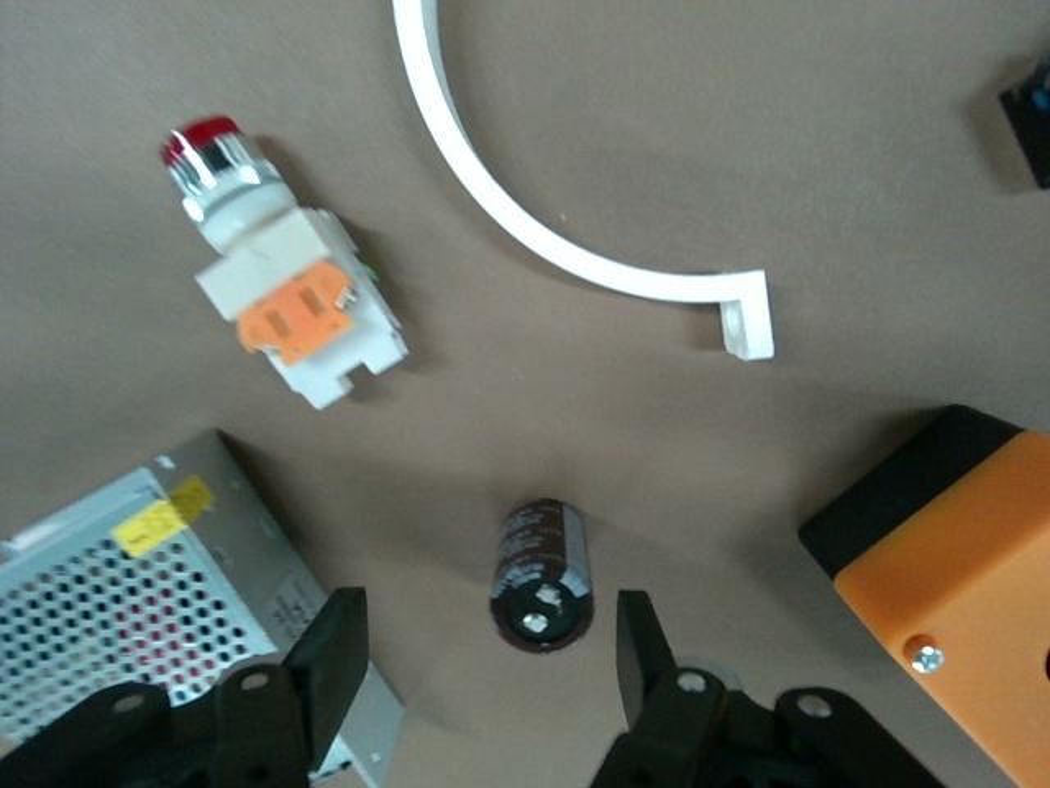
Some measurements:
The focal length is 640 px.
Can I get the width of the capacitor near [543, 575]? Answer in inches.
1.1
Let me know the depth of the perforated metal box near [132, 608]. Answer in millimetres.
190
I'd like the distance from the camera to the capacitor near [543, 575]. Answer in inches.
6.9
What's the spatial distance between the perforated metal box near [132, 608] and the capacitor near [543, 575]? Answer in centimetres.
12.6
